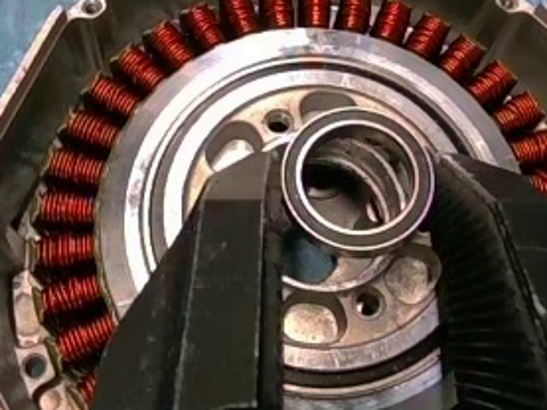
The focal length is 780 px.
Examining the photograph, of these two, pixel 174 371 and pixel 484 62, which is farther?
pixel 484 62

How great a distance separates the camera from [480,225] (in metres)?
0.083

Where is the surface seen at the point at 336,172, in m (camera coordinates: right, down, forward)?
(0.008, -0.004, 0.105)

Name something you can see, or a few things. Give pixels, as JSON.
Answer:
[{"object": "small ring", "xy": [360, 136]}]

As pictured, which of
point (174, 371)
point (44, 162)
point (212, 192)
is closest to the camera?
point (174, 371)

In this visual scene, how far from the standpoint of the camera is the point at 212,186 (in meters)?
0.091

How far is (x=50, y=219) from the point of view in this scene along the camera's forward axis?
10.6 cm

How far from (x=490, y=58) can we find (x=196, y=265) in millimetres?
69

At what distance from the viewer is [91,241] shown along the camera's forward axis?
0.349 feet

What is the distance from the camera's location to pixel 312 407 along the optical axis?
9.7cm

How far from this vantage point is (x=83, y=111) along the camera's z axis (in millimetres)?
112

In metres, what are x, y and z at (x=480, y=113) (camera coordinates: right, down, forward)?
(0.031, -0.014, 0.115)

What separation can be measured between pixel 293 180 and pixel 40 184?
0.122ft

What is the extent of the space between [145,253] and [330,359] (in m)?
0.028

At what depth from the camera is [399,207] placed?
3.89 inches

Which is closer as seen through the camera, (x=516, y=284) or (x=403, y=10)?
(x=516, y=284)

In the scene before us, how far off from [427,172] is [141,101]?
43mm

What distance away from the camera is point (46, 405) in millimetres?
99
